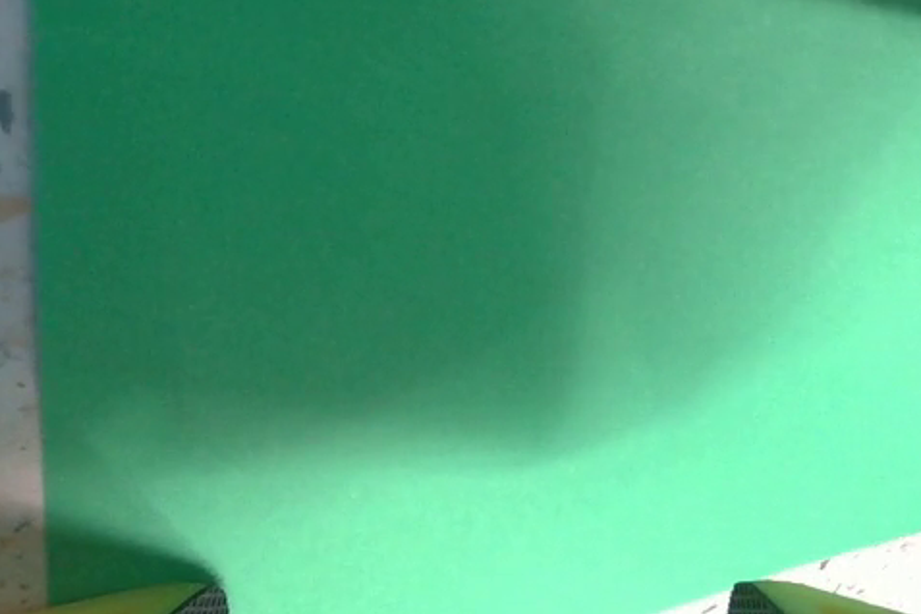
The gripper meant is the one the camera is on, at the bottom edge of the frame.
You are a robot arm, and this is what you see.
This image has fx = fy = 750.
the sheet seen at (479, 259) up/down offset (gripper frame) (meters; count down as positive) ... -0.043
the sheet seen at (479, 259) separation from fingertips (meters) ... 0.044
